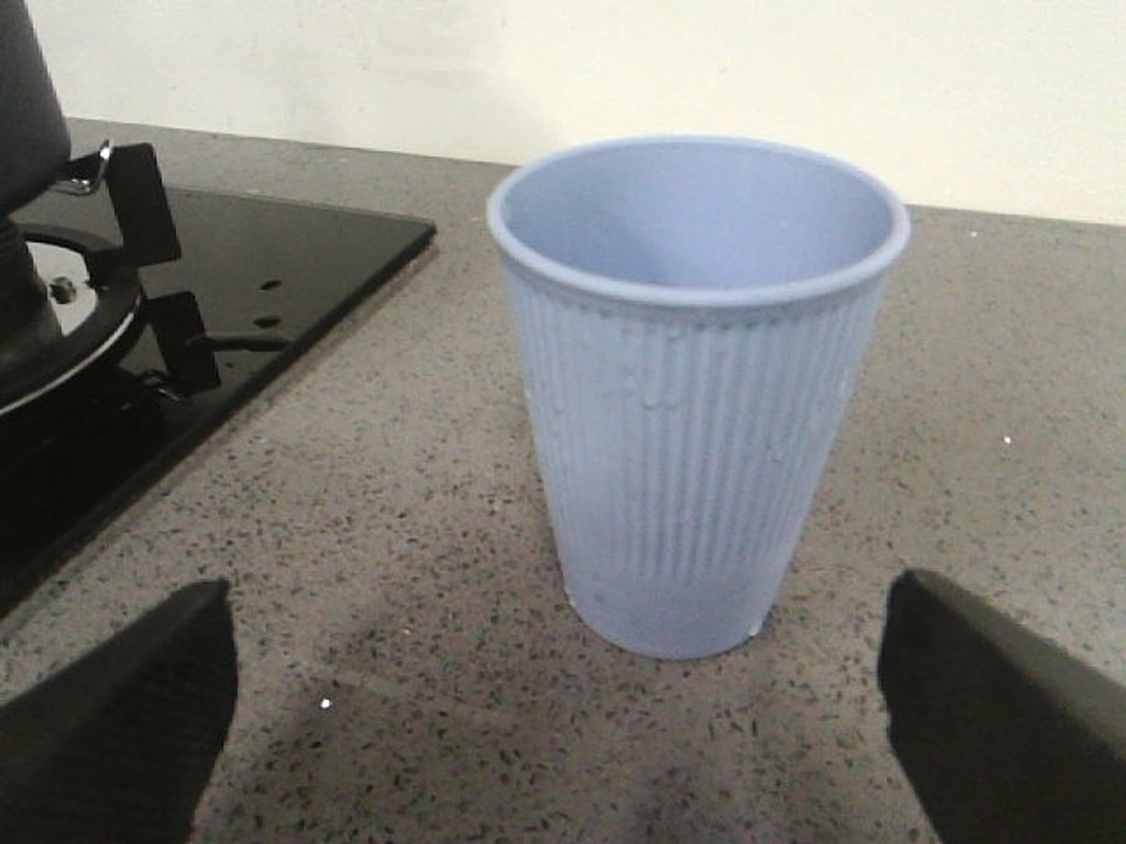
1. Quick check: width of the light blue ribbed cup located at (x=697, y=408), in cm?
It measures about 6.8cm.
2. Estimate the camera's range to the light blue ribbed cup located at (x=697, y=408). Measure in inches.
That's 6.1in.
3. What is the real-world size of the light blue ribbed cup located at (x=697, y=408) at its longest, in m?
It's about 0.113m long.
